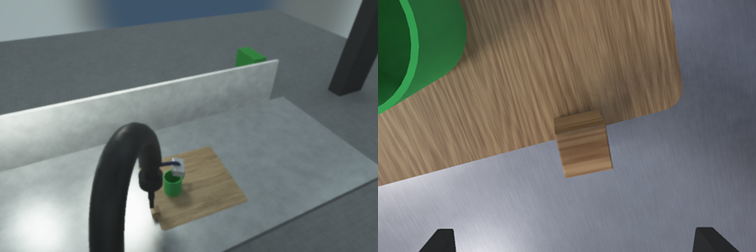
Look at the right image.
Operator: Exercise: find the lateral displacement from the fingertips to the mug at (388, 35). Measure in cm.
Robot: 11.3 cm left
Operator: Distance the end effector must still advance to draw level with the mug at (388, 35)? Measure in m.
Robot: 0.091 m
